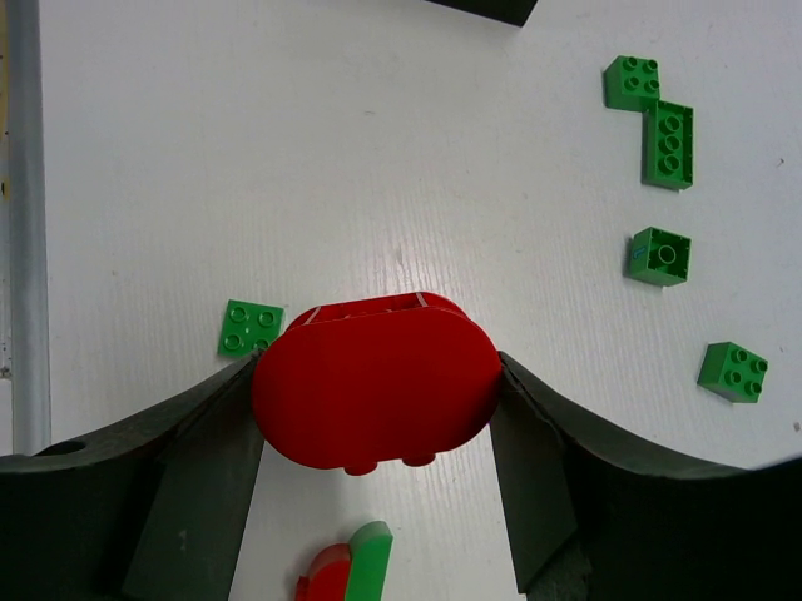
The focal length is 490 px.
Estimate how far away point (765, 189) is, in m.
0.38
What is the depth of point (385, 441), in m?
0.13
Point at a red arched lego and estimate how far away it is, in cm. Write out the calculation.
Position in the image: (371, 381)
Endpoints: (252, 402), (500, 367)
Apparent size = sqrt((500 - 252)^2 + (402 - 367)^2) = 250 px
True size ≈ 6.3 cm
Depth = focal length * true size / apparent size = 490 * 6.3 / 250 = 12.3 cm
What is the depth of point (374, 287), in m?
0.32
